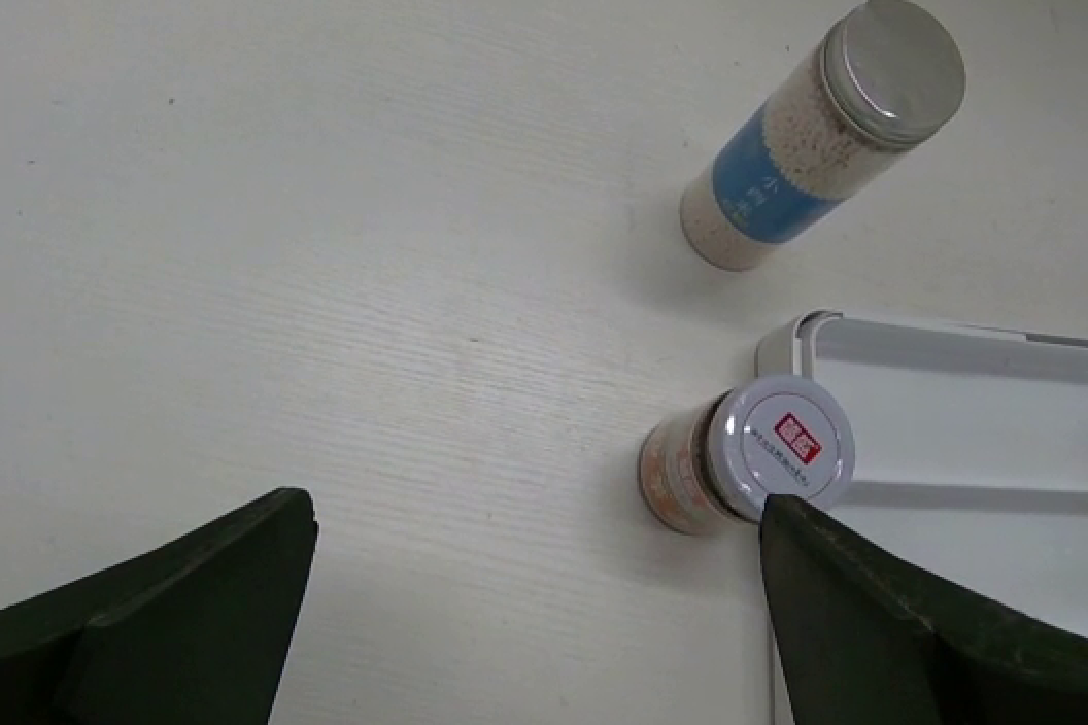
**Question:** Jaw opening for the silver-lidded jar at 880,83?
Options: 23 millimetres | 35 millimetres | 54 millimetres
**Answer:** 54 millimetres

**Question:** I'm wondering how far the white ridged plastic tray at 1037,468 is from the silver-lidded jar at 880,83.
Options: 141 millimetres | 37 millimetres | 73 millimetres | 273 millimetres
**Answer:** 273 millimetres

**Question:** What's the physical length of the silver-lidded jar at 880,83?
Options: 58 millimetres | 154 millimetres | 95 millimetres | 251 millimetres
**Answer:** 154 millimetres

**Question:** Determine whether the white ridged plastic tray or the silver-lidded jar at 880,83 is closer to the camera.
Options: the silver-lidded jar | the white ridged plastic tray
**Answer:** the silver-lidded jar

